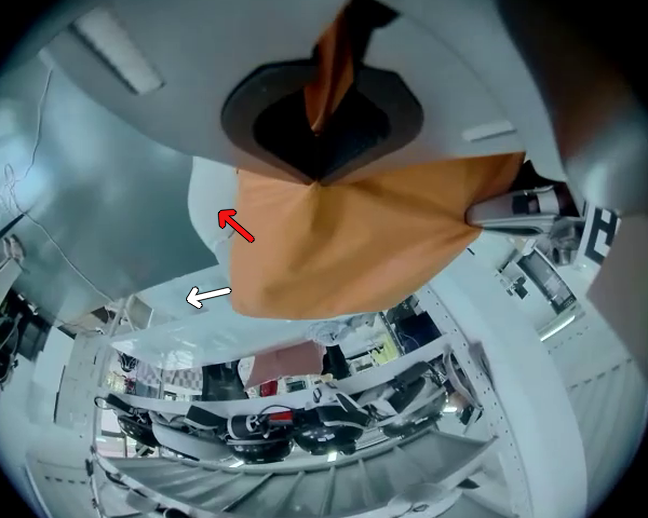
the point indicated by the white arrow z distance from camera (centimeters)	103.2
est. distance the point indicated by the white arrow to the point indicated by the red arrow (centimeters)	108.9
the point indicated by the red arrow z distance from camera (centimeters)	40.3
